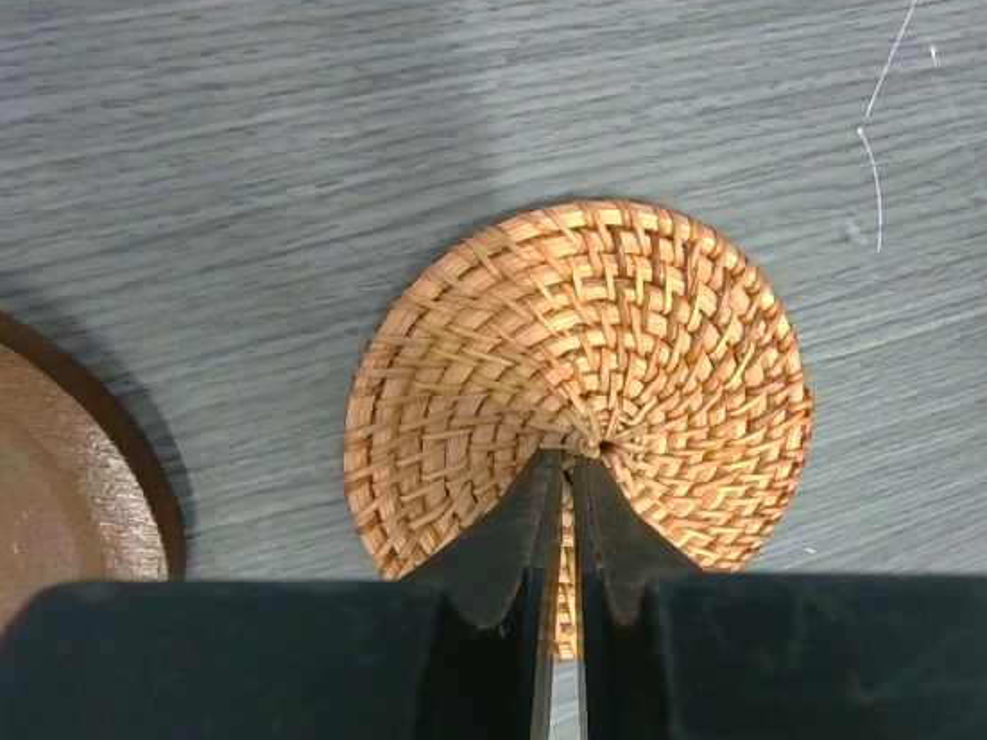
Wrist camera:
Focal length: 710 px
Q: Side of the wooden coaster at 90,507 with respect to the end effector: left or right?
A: Left!
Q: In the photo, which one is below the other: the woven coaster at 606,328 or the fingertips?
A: In the photo, the fingertips are below the woven coaster at 606,328.
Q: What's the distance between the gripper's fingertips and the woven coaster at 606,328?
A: 3.0 cm, roughly.
